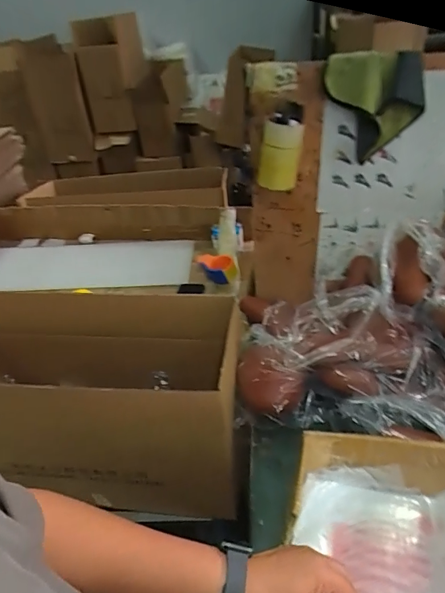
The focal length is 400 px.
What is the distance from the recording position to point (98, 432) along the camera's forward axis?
88.2 centimetres

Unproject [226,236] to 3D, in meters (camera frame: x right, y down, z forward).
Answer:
(0.012, -0.199, 1.334)

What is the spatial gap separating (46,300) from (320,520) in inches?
32.30

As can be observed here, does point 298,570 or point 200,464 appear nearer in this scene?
point 298,570

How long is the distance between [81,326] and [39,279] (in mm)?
510

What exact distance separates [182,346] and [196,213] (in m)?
0.527

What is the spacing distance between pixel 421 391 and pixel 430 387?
18 millimetres

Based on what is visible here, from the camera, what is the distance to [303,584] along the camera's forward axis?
1.355ft

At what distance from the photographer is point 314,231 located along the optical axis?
3.299 feet

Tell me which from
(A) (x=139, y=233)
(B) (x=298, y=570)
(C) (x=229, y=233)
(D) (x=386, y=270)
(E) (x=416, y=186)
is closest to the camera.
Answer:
(B) (x=298, y=570)

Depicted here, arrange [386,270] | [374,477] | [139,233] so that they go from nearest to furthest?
[374,477]
[386,270]
[139,233]

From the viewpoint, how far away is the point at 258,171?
864 mm

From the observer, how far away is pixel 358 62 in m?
0.774

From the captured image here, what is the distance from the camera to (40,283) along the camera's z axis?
1.487 m

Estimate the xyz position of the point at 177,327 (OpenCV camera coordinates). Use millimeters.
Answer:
(-121, 83, 1072)

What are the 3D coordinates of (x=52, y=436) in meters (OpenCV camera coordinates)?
(-0.374, 0.308, 0.887)

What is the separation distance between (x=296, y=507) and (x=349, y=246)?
0.638 metres

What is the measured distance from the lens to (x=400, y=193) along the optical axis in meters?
0.941

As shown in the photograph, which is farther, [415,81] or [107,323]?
[107,323]

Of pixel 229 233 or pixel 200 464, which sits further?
pixel 229 233

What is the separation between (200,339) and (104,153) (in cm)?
203.7

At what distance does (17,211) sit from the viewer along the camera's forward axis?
58.06 inches

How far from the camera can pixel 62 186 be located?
1.637 meters
